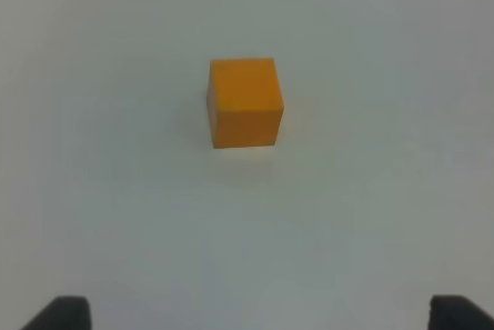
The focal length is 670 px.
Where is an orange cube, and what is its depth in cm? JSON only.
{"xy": [245, 106], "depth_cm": 39.6}
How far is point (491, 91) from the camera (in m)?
0.466
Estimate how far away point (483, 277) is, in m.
0.385
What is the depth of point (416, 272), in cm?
38.4
